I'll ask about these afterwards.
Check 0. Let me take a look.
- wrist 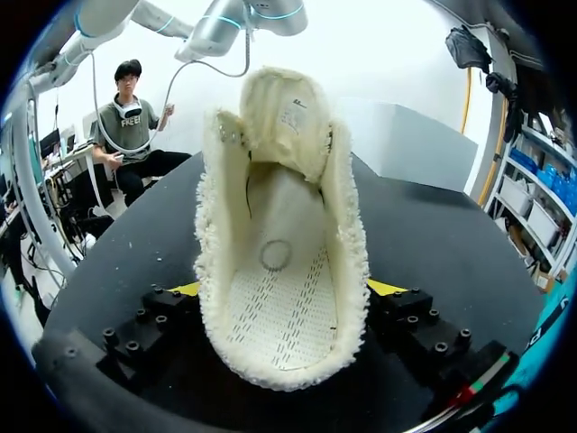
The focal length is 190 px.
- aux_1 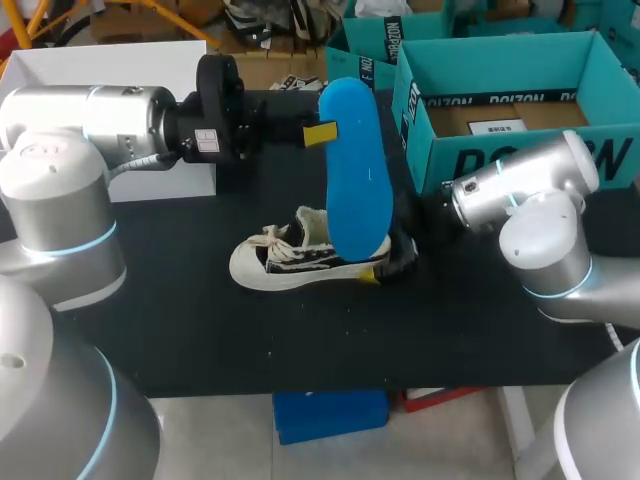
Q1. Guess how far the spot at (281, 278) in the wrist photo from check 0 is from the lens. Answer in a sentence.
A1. It's roughly 4.5 inches from the lens.

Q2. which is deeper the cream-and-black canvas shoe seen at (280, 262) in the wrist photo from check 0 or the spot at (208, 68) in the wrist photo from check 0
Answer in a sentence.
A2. The spot at (208, 68) in the wrist photo from check 0 is further.

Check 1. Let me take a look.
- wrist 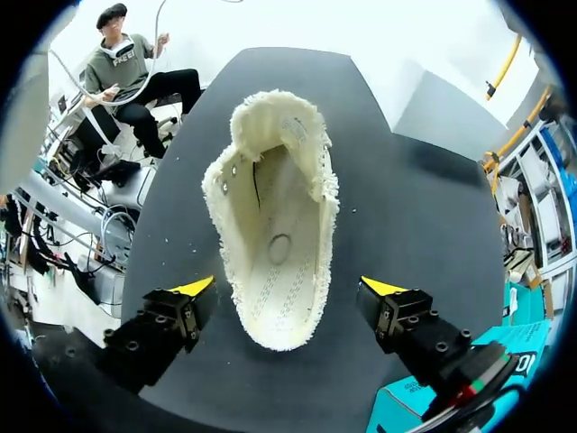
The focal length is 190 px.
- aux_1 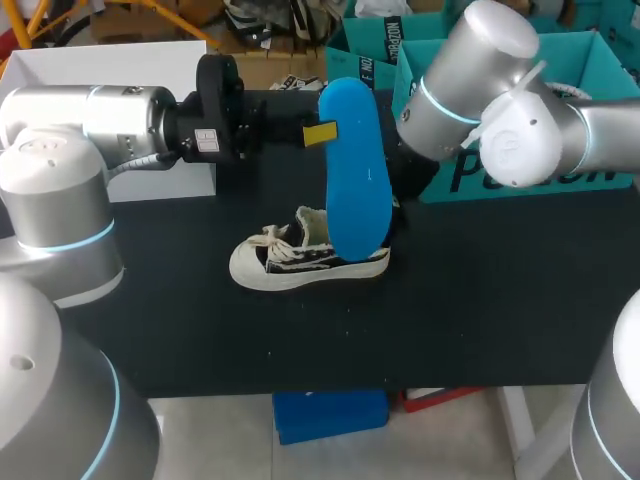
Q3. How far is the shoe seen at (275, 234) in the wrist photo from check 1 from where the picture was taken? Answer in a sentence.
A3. Its depth is about 7.5 inches.

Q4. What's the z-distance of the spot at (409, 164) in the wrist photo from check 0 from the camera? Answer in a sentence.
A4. Its depth is about 12.0 inches.

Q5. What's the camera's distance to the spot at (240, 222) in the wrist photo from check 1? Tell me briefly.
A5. Maybe 5.8 inches.

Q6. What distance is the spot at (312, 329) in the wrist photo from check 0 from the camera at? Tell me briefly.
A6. Roughly 3.3 inches.

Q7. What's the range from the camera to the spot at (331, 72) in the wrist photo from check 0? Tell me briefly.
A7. Somewhere near 45.1 inches.

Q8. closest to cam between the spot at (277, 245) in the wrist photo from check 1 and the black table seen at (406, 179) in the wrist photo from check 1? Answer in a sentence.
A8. Pretty sure it's the spot at (277, 245) in the wrist photo from check 1.

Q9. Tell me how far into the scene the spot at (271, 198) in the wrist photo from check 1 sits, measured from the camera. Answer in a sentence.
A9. It's 8.2 inches away.

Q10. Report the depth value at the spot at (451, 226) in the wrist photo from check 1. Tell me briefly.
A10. Close to 8.4 inches.

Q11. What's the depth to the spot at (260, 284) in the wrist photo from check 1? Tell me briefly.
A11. Estimated at 6.7 inches.

